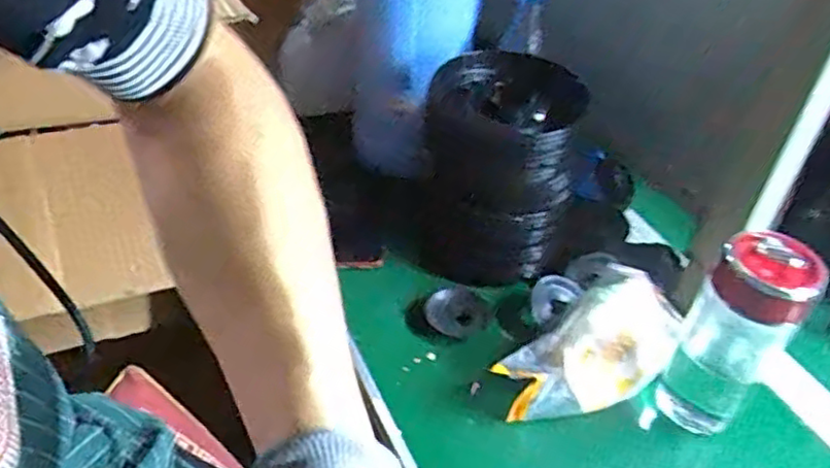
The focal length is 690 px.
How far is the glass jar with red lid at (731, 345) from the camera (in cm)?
53.3
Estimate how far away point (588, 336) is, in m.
0.566
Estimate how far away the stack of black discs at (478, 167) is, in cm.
67.4
